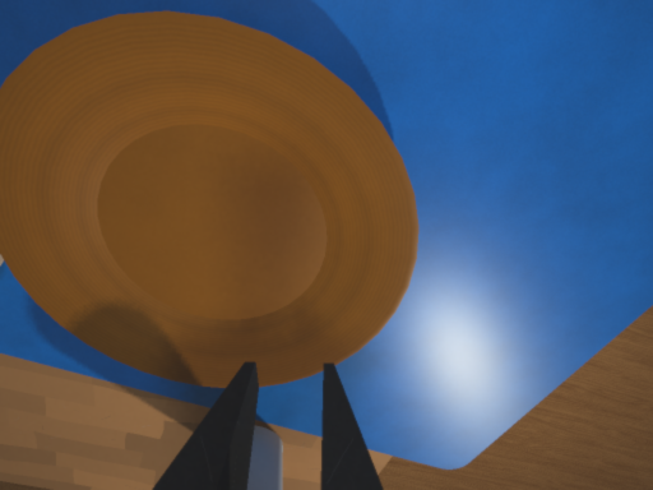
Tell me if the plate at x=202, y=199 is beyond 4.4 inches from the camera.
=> yes
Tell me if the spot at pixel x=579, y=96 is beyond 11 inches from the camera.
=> no
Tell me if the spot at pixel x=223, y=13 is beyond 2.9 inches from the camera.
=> yes
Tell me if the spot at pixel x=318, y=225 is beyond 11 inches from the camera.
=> no
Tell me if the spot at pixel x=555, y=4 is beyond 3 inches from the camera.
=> yes
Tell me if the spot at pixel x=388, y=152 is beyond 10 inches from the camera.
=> no
